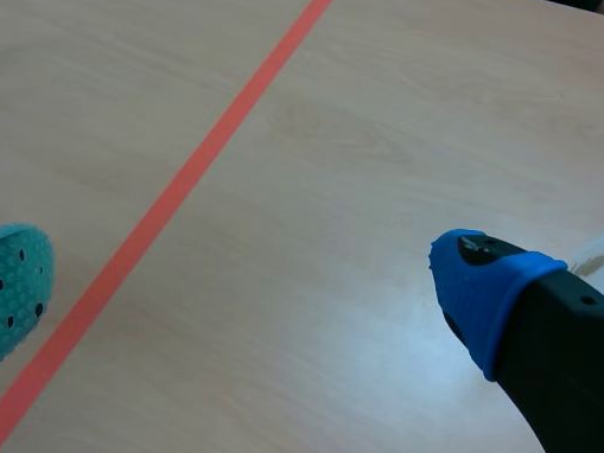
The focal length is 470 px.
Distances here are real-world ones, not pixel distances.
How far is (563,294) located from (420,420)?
0.257 m

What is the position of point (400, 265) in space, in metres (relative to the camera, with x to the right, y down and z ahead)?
(0.076, 0.030, 0.362)

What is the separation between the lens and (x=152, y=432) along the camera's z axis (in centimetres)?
29.0

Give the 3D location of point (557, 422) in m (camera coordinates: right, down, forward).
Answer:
(0.042, 0.033, 0.077)

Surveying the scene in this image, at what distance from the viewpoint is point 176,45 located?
19.02 inches

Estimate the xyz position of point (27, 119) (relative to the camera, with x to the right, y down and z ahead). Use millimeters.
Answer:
(-256, -100, 423)

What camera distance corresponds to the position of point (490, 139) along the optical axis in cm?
43.4

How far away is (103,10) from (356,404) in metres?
0.489

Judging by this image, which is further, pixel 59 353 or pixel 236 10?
pixel 236 10

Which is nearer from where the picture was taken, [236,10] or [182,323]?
[182,323]

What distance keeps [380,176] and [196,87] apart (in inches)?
7.87

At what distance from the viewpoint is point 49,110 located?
42.9cm

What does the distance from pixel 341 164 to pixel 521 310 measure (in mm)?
333

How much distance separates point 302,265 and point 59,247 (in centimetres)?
19.0

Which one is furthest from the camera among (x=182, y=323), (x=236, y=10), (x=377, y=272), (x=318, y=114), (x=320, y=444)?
(x=236, y=10)

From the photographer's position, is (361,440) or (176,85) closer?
(361,440)

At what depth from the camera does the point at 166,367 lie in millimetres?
312

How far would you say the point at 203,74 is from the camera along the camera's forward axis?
1.519 feet

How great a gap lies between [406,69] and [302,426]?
1.173 feet

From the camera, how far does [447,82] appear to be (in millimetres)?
471

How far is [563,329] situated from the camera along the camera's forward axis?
2.95 inches

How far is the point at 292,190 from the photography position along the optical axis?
394 millimetres

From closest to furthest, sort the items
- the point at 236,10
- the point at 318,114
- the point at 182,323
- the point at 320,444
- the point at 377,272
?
the point at 320,444 < the point at 182,323 < the point at 377,272 < the point at 318,114 < the point at 236,10
